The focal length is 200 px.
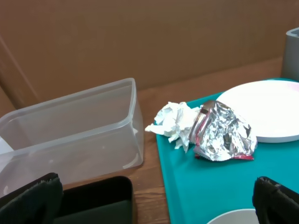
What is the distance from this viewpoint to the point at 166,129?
1.174 ft

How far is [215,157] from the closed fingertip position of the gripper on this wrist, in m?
0.219

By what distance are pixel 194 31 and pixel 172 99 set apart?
0.646 ft

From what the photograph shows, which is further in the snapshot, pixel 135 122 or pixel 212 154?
pixel 135 122

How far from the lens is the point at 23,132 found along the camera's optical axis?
482 millimetres

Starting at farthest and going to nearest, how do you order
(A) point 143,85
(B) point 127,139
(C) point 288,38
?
1. (A) point 143,85
2. (C) point 288,38
3. (B) point 127,139

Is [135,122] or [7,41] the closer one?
[135,122]

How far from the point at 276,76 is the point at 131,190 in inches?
17.10

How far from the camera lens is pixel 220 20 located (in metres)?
0.522

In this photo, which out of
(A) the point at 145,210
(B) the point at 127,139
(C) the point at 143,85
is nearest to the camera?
(A) the point at 145,210

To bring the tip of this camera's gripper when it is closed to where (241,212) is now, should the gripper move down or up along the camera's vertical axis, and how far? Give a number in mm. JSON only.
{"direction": "down", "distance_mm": 58}

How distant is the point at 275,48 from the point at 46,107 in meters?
0.612

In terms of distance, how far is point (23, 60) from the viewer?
2.083 ft

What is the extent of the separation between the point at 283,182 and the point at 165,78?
0.437 m

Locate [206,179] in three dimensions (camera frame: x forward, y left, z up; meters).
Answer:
(0.280, -0.080, -0.095)

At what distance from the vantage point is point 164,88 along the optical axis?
0.591 m

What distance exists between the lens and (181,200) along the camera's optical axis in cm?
26.5

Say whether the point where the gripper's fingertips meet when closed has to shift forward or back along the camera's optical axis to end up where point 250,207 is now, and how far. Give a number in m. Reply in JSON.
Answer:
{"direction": "forward", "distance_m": 0.135}

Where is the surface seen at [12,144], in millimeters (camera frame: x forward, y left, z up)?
(453, 299, -70)

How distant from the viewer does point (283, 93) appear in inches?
15.19

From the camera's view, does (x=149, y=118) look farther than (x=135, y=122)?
Yes

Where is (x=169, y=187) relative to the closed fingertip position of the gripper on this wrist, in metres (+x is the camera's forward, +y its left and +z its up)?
(0.188, -0.025, -0.073)

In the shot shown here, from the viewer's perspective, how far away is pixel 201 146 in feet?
0.966

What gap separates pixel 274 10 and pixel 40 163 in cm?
62.3

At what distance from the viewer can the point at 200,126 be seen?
30.4 cm

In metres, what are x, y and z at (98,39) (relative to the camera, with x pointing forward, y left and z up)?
(0.578, 0.143, 0.205)

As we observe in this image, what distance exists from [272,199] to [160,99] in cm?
46.3
